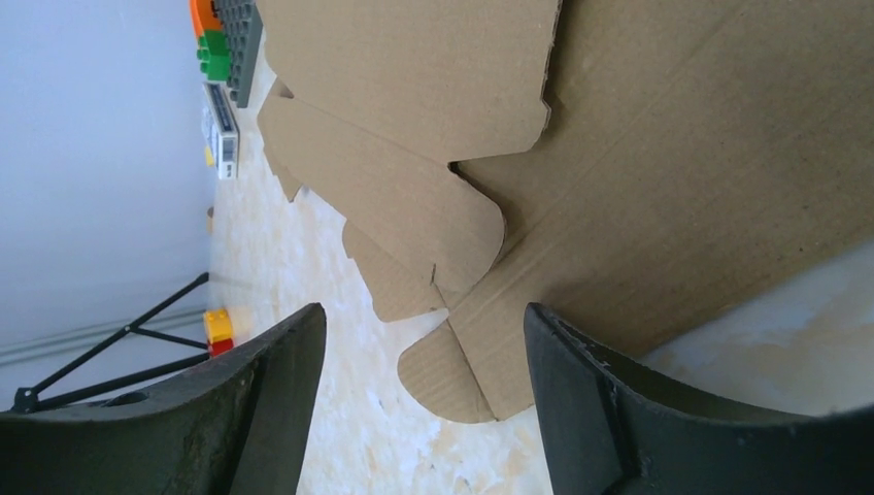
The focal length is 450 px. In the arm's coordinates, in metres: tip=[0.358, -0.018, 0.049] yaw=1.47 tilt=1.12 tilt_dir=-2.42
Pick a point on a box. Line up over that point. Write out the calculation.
Box: at (683, 193)
Going straight down, the gripper lands at: (493, 297)
Error right in the image ≈ 0.064 m
Error up in the image ≈ 0.043 m
Image right, in the arm's axes = (cos(yaw), sin(yaw)) = (cos(1.47), sin(1.47)) = (0.101, 0.995)
Image up, in the arm's axes = (-sin(yaw), cos(yaw)) = (-0.995, 0.101)
Move = error right × image right + error up × image up = 0.064 × (0.101, 0.995) + 0.043 × (-0.995, 0.101) = (-0.036, 0.068) m
Target = tip + move = (0.358, -0.018) + (-0.036, 0.068) = (0.322, 0.050) m
Distance to move = √((-0.036)² + 0.068²) = 0.077 m
Already lined up (within 0.02 m)? 0.077 ≥ 0.02, so no
